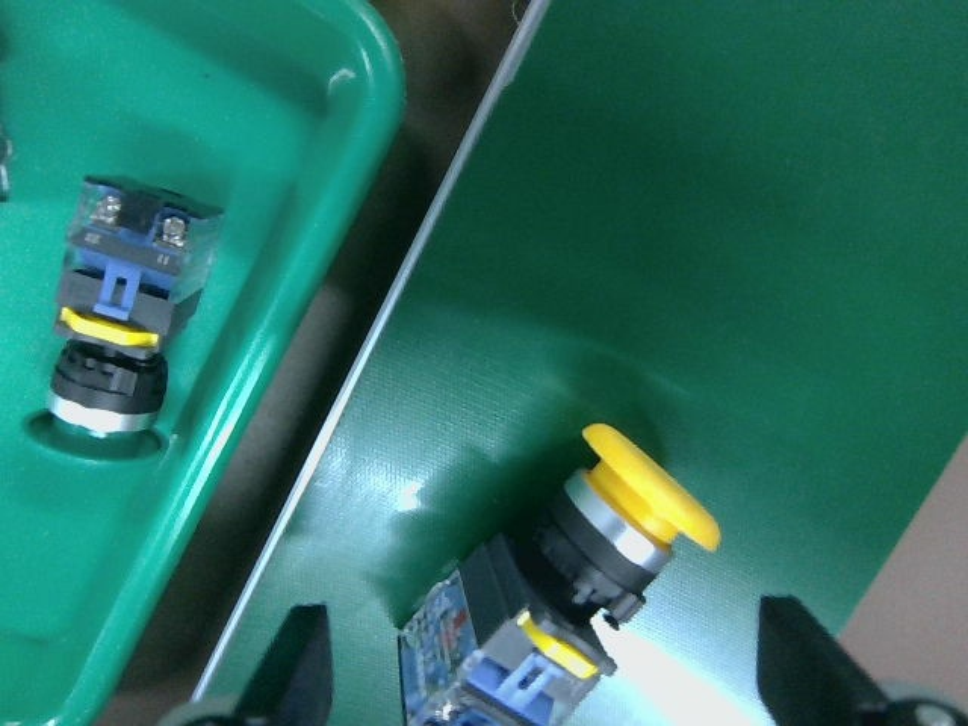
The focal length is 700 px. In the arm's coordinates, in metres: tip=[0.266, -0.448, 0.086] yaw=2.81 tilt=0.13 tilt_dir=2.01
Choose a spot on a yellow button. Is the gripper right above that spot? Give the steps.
Yellow button: at (611, 583)
Going straight down, the gripper lands at: (540, 621)
Gap right in the image ~ 0.017 m
Gap up in the image ~ 0.009 m
Image right, in the arm's axes = (cos(yaw), sin(yaw)) = (cos(2.81), sin(2.81)) = (-0.946, 0.326)
Image up, in the arm's axes = (-sin(yaw), cos(yaw)) = (-0.326, -0.946)
Move = gap right * image right + gap up * image up = 0.017 * (-0.946, 0.326) + 0.009 * (-0.326, -0.946) = (-0.019, -0.003) m
Goal = tip + move = (0.266, -0.448) + (-0.019, -0.003) = (0.247, -0.451) m
Length of the move = sqrt((-0.019)**2 + (-0.003)**2) = 0.019 m
Lined up (within 0.02 m)? 0.019 < 0.02, so yes
